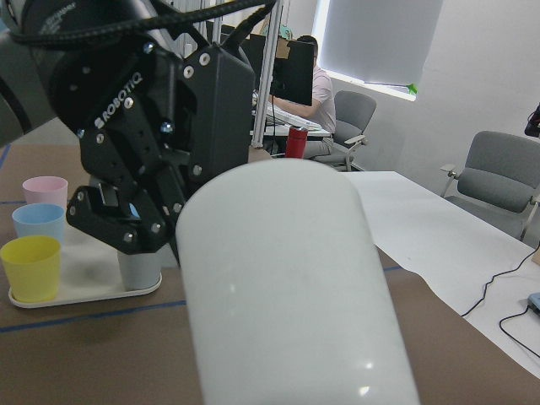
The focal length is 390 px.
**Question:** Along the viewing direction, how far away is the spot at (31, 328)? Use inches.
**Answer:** It's 21.1 inches away.

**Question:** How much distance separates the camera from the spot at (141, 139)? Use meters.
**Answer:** The depth is 0.192 meters.

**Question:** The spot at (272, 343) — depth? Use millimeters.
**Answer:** It's roughly 109 millimeters from the lens.

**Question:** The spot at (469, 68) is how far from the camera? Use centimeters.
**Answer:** Maybe 271.1 centimeters.

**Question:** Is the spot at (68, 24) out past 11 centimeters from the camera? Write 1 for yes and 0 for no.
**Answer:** 1

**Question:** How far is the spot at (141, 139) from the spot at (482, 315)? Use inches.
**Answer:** About 36.9 inches.

